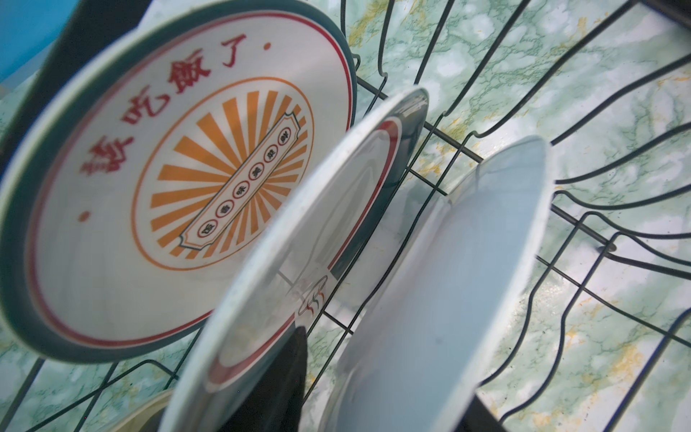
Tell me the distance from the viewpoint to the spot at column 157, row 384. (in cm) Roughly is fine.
24
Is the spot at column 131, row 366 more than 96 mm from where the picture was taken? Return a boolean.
true
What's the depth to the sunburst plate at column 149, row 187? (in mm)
87
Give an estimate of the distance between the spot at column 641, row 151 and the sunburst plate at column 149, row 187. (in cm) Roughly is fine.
34
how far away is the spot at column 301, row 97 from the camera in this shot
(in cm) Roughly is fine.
13
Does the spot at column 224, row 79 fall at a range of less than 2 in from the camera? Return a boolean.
false
